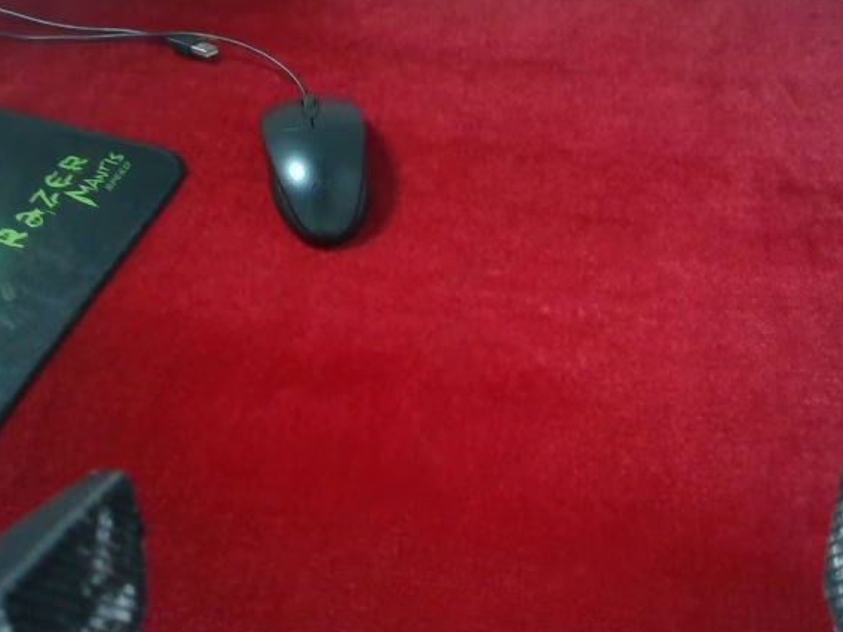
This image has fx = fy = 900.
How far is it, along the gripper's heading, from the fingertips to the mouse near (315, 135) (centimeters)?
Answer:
38.5cm.
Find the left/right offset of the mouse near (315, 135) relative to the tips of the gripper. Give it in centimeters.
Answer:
Left 6.8cm.
